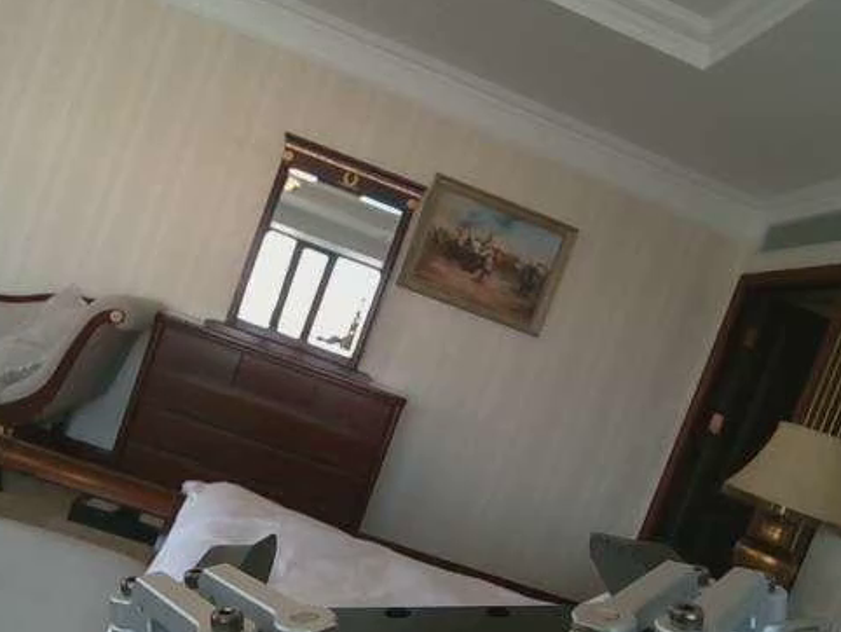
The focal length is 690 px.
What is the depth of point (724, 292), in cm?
370.8
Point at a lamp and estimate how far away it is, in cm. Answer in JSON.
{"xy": [796, 475], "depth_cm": 237.9}
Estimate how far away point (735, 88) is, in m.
2.667
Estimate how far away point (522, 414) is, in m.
3.660
